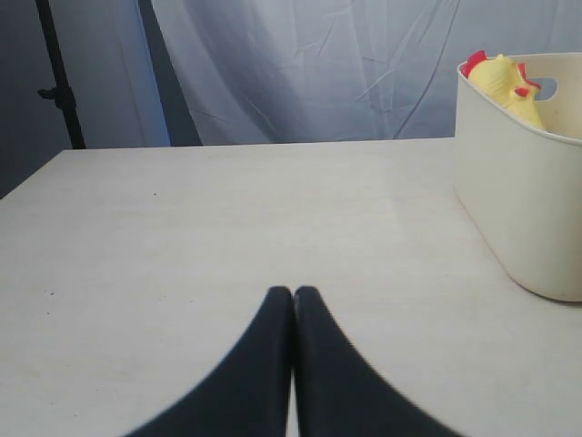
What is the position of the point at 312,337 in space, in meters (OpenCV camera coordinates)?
(0.005, 0.028, 0.089)

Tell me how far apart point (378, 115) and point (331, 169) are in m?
0.317

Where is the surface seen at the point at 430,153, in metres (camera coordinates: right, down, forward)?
(0.204, -0.065, 0.648)

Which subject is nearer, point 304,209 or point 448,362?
point 448,362

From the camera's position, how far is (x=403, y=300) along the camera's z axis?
0.390 meters

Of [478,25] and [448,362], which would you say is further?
[478,25]

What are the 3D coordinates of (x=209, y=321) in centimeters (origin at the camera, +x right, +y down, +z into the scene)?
(-6.8, 10.6, 38.4)

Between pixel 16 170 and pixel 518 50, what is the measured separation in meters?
1.133

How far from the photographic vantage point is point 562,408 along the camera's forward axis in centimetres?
29.5

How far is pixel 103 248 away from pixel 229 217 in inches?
5.56

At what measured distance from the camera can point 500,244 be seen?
1.346 ft

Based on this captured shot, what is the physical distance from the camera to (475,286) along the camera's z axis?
1.311 ft

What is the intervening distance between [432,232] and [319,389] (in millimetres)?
428

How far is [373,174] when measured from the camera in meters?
0.602

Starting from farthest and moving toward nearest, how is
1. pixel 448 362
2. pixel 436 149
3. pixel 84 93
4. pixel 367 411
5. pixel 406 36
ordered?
pixel 84 93 > pixel 406 36 > pixel 436 149 > pixel 448 362 > pixel 367 411

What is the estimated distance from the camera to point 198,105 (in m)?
0.950

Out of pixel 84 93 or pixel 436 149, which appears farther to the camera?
pixel 84 93

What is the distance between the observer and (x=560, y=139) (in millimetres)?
312

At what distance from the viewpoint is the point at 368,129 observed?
2.975 feet

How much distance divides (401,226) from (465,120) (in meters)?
0.127

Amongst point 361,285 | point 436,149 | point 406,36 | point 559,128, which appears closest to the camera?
point 361,285

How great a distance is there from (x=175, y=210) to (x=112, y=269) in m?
0.117

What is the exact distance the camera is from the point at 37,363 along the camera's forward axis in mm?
356
